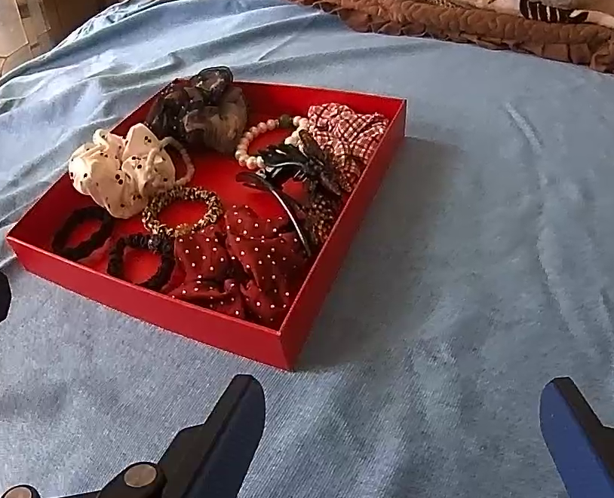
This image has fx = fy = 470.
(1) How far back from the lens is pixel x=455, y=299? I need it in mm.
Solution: 256 millimeters
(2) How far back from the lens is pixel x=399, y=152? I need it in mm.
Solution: 361 millimeters
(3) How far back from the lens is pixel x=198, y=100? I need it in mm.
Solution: 374 millimeters
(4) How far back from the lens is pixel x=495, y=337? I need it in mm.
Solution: 234 millimeters
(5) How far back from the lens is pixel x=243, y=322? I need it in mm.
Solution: 219 millimeters
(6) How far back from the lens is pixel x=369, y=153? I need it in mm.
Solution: 326 millimeters
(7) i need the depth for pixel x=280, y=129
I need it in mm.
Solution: 396 millimeters
